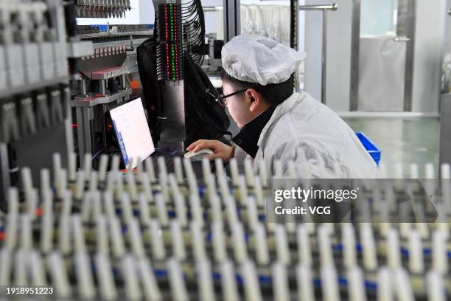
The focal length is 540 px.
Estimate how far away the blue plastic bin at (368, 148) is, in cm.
307.8
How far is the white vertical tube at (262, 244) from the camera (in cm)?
85.6
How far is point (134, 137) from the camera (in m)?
2.75
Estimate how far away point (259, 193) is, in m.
1.12
